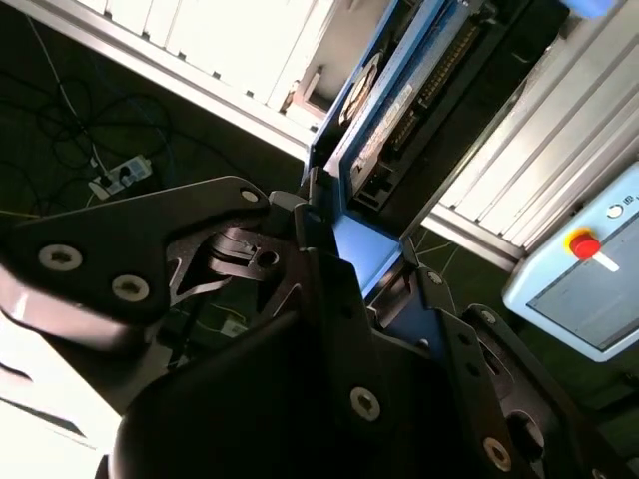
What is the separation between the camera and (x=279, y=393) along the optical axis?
6.8 centimetres

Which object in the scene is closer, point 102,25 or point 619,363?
point 102,25

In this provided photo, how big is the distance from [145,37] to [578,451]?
0.474m

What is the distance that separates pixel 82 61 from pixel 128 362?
144.3 centimetres

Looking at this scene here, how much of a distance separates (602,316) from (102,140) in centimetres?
143.0

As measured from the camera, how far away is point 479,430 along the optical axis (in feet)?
0.238

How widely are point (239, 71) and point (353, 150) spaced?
32.1 cm

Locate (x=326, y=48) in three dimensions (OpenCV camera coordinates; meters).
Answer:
(0.009, -0.194, 0.402)

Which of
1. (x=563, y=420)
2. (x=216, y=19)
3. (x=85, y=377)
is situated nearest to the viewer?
(x=85, y=377)

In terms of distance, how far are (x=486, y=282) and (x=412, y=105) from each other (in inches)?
64.32

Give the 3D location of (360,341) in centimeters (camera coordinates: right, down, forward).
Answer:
(0.8, 2.1, 7.8)

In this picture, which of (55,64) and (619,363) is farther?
(619,363)

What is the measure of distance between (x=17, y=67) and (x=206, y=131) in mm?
600

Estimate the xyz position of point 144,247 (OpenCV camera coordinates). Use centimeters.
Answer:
(-3.4, 0.2, 7.6)

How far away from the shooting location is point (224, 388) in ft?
0.208

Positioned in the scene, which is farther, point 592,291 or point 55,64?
point 55,64

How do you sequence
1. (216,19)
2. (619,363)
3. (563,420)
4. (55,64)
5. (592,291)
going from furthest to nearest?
(619,363)
(55,64)
(592,291)
(216,19)
(563,420)

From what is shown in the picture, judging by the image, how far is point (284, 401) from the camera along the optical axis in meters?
0.067

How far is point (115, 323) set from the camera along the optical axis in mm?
62

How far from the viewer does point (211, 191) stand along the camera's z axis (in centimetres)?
10.2

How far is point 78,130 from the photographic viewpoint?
1303 millimetres

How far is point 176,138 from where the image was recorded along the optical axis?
51.54 inches

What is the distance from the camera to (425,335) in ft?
0.333
